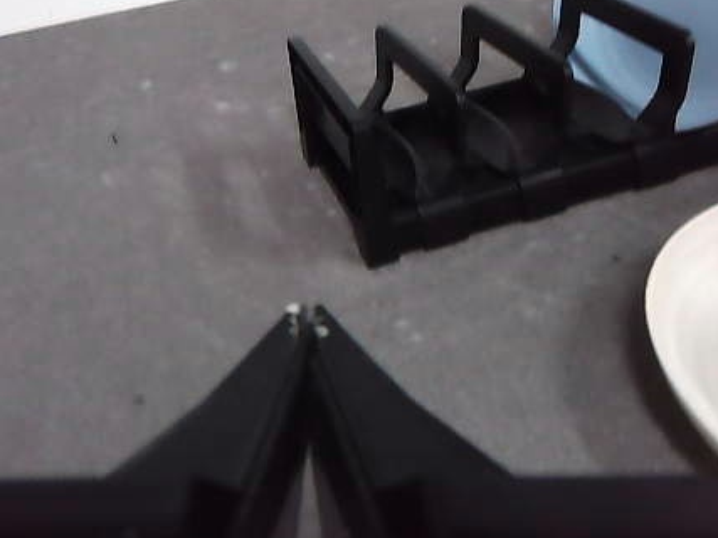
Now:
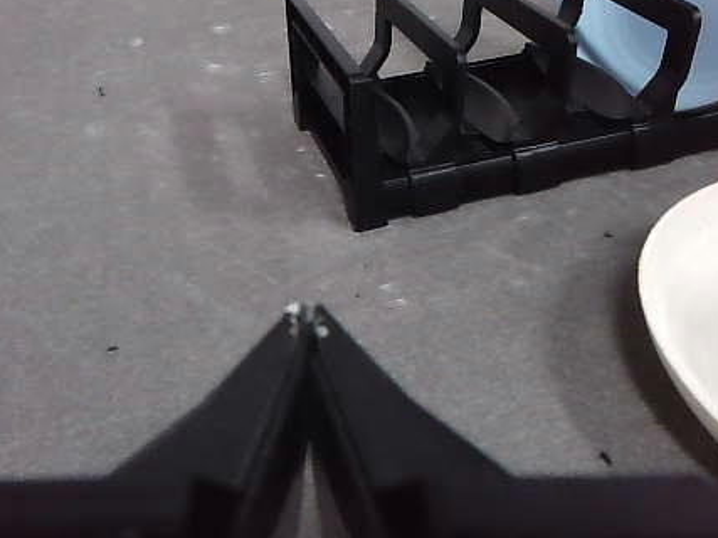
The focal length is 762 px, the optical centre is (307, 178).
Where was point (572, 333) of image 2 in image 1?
[585, 362]
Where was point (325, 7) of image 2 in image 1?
[327, 37]
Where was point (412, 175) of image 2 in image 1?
[421, 210]
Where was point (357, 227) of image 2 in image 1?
[370, 264]
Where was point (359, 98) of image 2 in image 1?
[362, 139]
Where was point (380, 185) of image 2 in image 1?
[390, 221]
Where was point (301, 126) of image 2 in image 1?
[311, 164]
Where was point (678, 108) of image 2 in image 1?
[679, 127]
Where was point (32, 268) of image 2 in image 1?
[58, 322]
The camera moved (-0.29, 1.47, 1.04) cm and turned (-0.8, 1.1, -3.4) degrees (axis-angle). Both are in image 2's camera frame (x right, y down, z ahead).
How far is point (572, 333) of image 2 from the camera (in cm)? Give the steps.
Same point in image 1: (585, 362)
Lens distortion: small
Without the rotation = (585, 362) rotated by (0.8, -1.1, 3.4) degrees = (557, 365)
Disparity in y = 365 - 333 = 32 px
Pixels from centre = 365 - 178 = 187 px
Depth = (focal length * move down - pixels from centre * move ahead) / disparity = (762 * 1.47 - 187 * 1.04) / 32 = (1120.14 - 194.48) / 32 = 925.66 / 32 = 28.9 cm
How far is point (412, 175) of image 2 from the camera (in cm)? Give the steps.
Same point in image 1: (421, 210)
Lens distortion: small
Without the rotation = (421, 210) rotated by (0.8, -1.1, 3.4) degrees = (404, 206)
Disparity in y = 206 - 175 = 31 px
Pixels from centre = 206 - 178 = 28 px
Depth = (focal length * move down - pixels from centre * move ahead) / disparity = (762 * 1.47 - 28 * 1.04) / 31 = (1120.14 - 29.12) / 31 = 1091.02 / 31 = 35.2 cm
